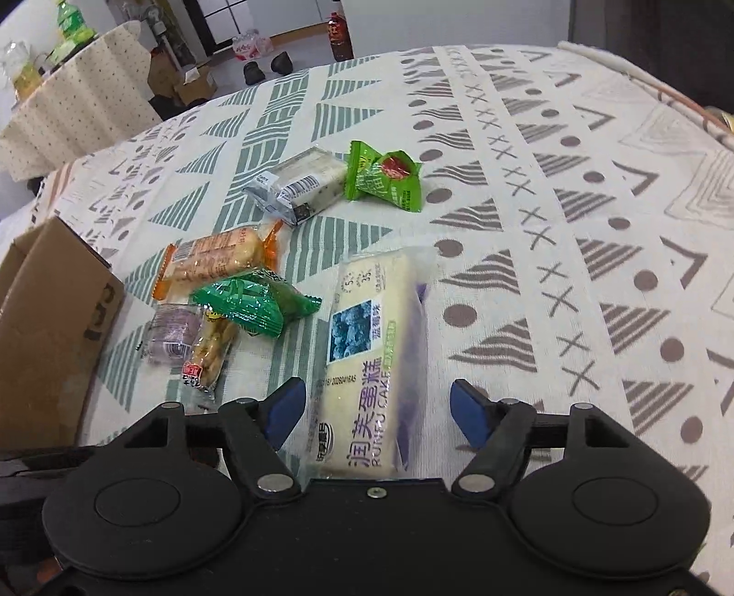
Please tell me whether the patterned tablecloth seen at (574, 229) or the white blueberry cake packet seen at (372, 358) is farther from the camera.
patterned tablecloth
Work out how far pixel (510, 327) is from the camera's viewpoint. (in mm) Number only.
173
Give me the range from the camera to pixel (371, 131). (in mm) Number only.
289
